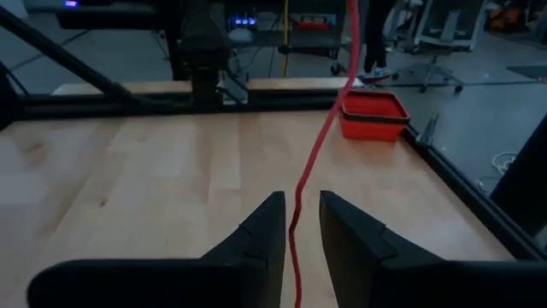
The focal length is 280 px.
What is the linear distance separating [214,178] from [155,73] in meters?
2.558

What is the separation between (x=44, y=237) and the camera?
306mm

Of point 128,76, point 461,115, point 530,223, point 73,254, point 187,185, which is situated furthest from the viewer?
point 128,76

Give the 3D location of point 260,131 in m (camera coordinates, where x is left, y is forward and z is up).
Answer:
(0.029, 0.502, 0.043)

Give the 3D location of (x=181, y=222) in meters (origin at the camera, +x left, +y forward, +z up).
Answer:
(0.113, 0.330, -0.080)

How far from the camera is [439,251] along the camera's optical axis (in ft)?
1.013

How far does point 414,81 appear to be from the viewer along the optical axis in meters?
2.778

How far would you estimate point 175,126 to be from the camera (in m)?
0.508

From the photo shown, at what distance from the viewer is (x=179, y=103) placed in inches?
21.30

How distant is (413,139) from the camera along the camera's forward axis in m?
0.472

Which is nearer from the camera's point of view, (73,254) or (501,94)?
(73,254)

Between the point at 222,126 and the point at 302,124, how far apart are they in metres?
0.149

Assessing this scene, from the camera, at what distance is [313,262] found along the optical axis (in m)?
0.294

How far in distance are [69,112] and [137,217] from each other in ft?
1.074

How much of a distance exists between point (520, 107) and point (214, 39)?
9.697 ft

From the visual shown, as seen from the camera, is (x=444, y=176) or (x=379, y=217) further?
(x=444, y=176)

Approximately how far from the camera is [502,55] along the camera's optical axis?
3.655 metres
